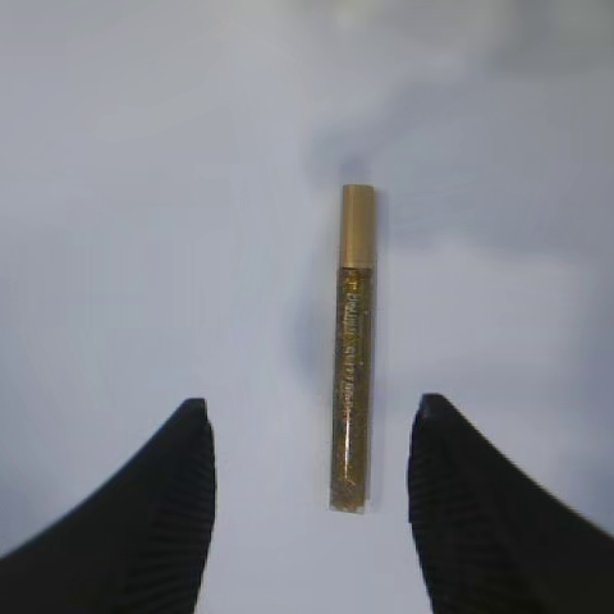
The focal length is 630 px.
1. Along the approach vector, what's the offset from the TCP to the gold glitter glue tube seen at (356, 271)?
12.4 cm.
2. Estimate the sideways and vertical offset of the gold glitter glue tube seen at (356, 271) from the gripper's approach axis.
2.1 cm to the right / 2.4 cm down.
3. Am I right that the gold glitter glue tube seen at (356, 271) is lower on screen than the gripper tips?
No.
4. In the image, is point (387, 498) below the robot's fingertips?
Yes.
